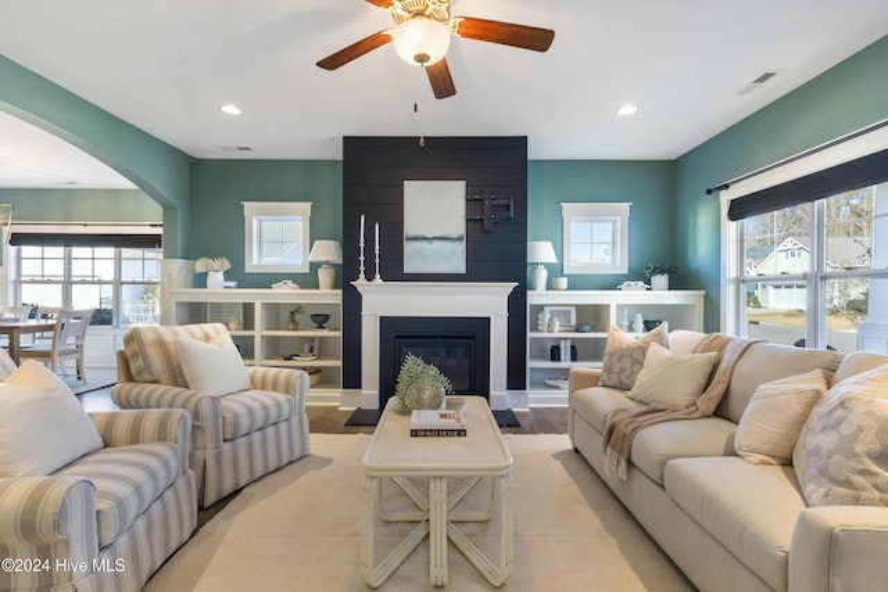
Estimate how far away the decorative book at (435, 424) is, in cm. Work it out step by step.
Edge pixels: (410, 422), (466, 422)
Actual size ≈ 26.0 cm
Apparent size = 466 - 410 = 56 px
Focal length ≈ 430 px
Distance = focal length × actual size / apparent size = 430 × 26.0 / 56 = 199.6 cm
